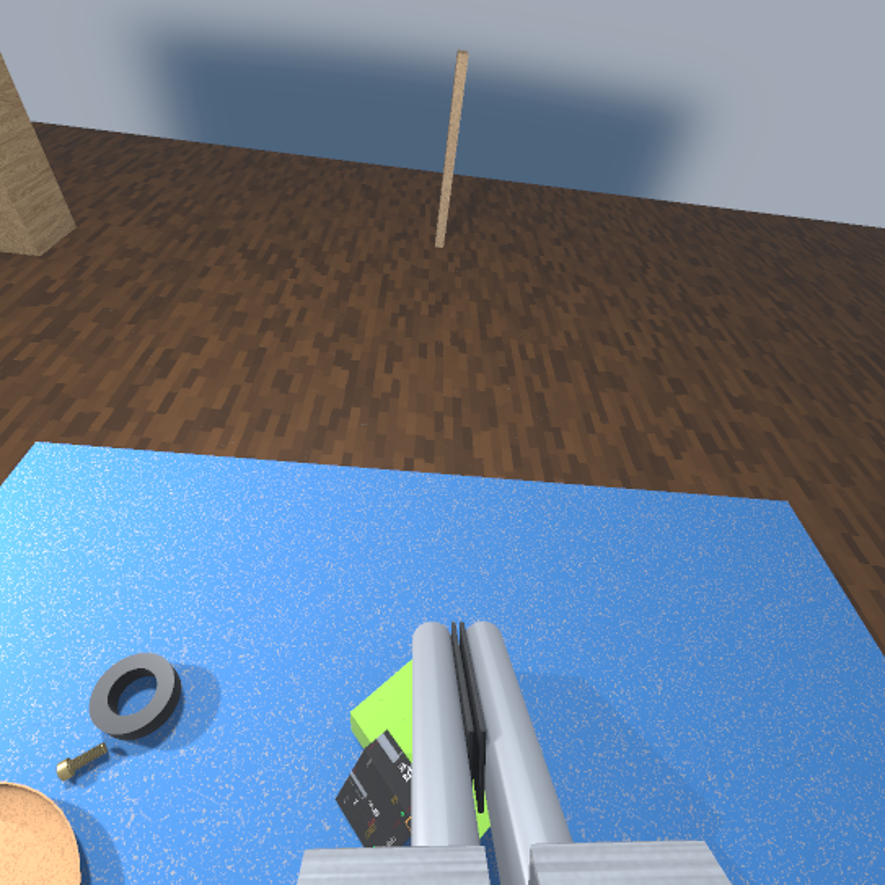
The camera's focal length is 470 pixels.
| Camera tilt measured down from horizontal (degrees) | 46 |
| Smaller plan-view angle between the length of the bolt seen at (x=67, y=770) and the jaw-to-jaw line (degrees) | 34 |
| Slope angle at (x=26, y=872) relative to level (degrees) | 0 |
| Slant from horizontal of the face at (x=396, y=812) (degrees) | 72 |
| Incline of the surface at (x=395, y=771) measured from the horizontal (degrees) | 17 |
